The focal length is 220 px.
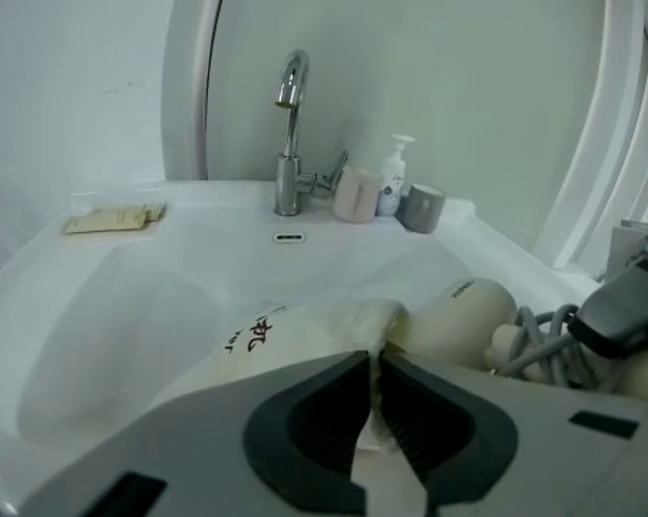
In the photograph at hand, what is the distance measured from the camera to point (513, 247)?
0.385 meters

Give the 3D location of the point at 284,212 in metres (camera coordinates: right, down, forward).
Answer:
(-0.074, -0.084, 0.399)

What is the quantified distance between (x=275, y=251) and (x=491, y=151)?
761 millimetres

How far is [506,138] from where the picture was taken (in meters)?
0.525

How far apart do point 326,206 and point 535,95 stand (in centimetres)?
89.6

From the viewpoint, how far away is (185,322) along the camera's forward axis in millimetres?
334

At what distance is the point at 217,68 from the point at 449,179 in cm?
72.7

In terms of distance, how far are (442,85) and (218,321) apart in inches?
30.34

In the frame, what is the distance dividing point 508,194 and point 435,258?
630mm

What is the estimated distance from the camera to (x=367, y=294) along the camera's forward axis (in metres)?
0.429

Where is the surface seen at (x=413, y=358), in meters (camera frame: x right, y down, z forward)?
(0.041, 0.049, 0.092)

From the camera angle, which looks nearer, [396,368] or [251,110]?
[396,368]

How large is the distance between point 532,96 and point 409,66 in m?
0.539

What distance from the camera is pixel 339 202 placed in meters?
0.382

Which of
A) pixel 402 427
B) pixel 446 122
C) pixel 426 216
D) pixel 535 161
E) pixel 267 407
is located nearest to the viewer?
pixel 267 407

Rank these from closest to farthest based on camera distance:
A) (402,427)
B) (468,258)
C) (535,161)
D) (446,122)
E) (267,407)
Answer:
1. (267,407)
2. (402,427)
3. (468,258)
4. (446,122)
5. (535,161)

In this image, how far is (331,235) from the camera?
393 millimetres

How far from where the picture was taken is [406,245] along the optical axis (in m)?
0.425

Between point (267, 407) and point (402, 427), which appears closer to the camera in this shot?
point (267, 407)

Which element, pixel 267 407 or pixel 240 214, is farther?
pixel 240 214

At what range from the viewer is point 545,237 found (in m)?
0.830

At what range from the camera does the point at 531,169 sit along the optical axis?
604 millimetres

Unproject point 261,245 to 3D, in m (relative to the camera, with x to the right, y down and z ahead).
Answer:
(-0.110, -0.022, 0.382)
